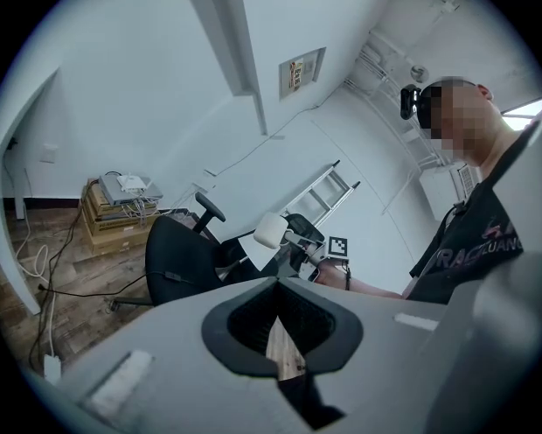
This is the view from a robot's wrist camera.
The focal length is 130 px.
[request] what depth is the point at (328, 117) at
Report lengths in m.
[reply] 1.45
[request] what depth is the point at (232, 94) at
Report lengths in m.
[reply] 0.77
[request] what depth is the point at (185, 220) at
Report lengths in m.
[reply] 1.48
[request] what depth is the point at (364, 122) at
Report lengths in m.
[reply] 1.41
